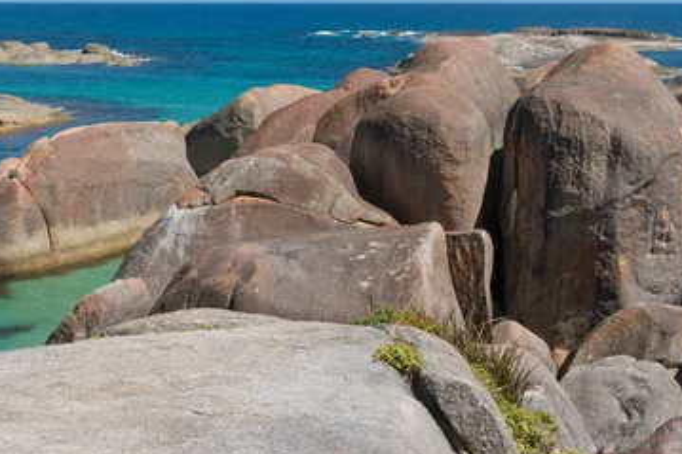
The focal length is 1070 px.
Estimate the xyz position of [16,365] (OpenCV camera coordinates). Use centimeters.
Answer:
(-265, 113, 892)

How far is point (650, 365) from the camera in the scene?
46.4ft

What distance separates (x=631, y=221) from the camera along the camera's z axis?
57.1 feet

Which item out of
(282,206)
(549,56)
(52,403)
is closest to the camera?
(52,403)

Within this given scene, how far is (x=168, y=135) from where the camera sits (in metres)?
29.0

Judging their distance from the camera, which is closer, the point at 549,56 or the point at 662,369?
the point at 662,369

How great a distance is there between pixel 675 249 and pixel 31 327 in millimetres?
12837

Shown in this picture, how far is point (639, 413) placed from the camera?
13.2 metres

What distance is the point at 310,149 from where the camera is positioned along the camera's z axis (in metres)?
18.7

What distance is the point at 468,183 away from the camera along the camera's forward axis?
1844cm

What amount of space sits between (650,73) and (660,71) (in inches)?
2249

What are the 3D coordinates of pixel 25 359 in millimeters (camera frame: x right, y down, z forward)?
(-2642, 1118, 9161)

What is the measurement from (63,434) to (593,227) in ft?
39.7

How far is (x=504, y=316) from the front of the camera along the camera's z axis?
59.7 ft

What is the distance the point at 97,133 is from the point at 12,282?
4508 mm

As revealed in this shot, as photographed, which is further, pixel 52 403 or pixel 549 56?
pixel 549 56

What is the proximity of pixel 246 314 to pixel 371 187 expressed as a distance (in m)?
7.79

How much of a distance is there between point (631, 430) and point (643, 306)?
372 cm

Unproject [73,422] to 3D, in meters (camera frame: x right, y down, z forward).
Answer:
(-1.77, 1.30, 7.19)

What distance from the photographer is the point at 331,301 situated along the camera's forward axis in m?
12.7

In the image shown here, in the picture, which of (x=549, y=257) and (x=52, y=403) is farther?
(x=549, y=257)

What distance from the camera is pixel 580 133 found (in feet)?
56.5

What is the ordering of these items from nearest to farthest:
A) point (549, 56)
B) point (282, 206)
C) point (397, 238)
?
point (397, 238), point (282, 206), point (549, 56)
